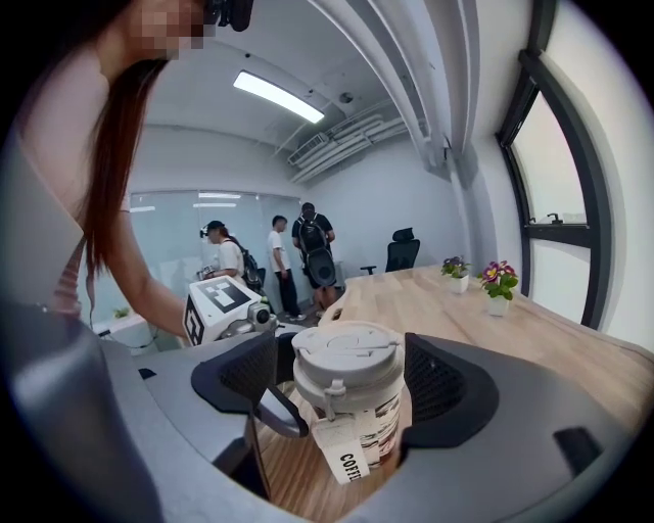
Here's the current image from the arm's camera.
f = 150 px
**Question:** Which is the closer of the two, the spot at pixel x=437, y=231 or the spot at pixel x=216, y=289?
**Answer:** The spot at pixel x=216, y=289

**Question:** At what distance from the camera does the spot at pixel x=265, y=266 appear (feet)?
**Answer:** 9.7 feet

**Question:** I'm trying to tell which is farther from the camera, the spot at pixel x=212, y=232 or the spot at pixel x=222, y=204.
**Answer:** The spot at pixel x=222, y=204

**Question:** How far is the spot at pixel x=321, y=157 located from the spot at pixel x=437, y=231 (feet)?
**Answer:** 8.4 feet

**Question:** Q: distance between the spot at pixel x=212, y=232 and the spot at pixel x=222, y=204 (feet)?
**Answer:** 4.6 feet

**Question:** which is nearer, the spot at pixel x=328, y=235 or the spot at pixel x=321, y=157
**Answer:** The spot at pixel x=328, y=235

